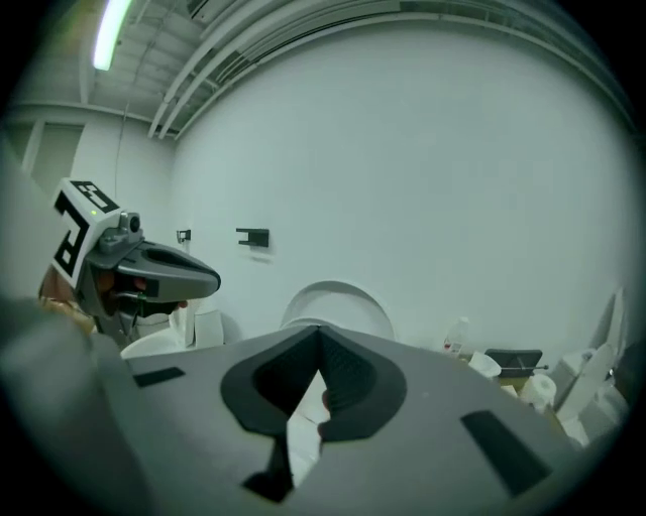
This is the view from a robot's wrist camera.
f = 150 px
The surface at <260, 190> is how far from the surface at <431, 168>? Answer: 830 mm
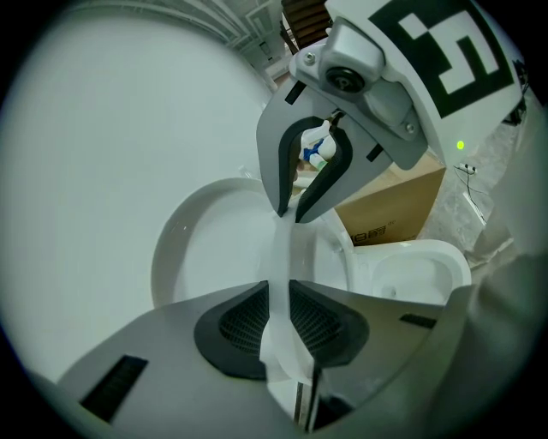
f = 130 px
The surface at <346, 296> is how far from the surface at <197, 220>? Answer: 187 mm
